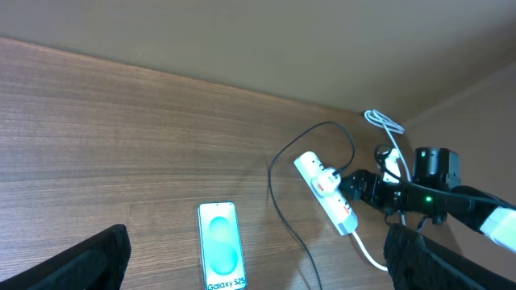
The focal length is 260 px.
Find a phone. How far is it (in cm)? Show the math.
Location: (221, 244)
Endpoints: (201, 248), (241, 243)
Span in the image = √((241 - 201)² + (248 - 243)²) = 40 px
True span ≈ 6.9 cm
Depth = focal length × true span / span in the image = 260 × 6.9 / 40 = 44.9 cm
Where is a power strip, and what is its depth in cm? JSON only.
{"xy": [339, 212], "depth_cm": 59.2}
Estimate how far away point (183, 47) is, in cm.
51.7
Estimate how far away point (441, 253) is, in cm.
6.9
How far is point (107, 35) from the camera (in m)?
0.460
